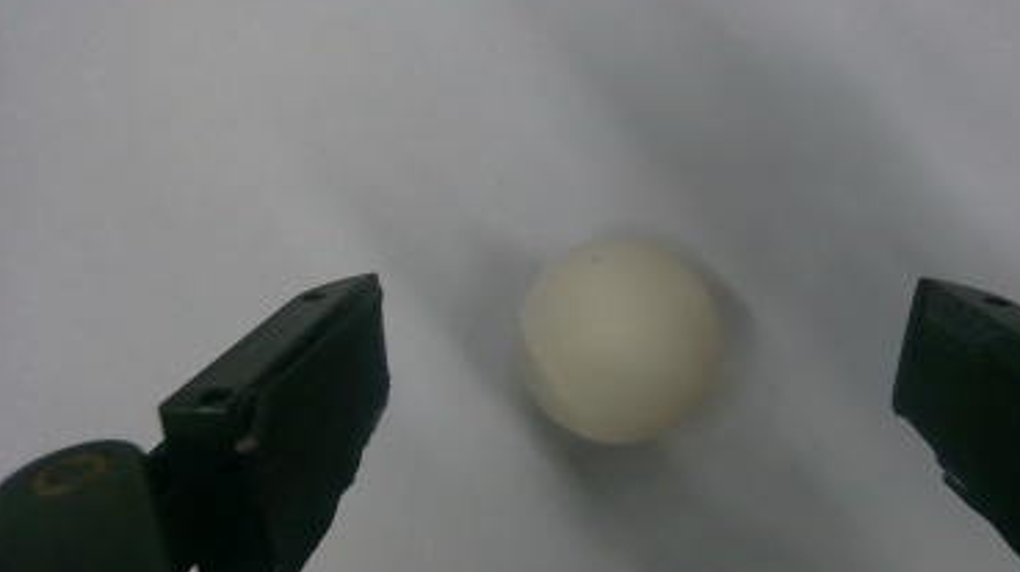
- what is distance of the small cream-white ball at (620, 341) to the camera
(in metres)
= 0.105
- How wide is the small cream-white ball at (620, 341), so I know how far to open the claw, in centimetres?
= 3.8
